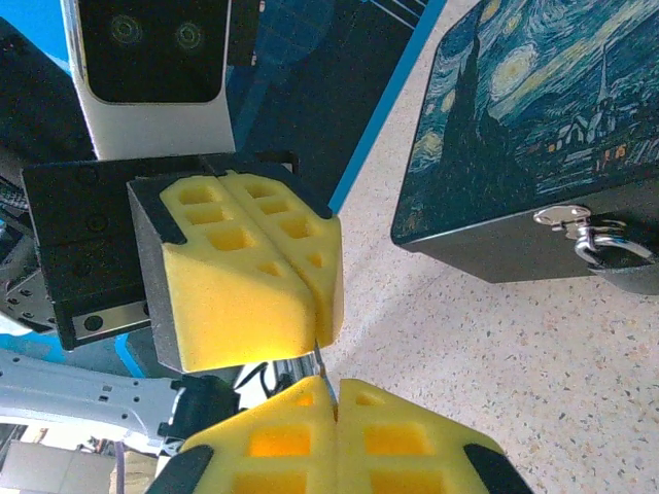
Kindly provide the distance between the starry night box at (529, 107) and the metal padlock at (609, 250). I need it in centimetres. 7.6
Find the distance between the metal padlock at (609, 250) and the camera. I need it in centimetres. 17.7
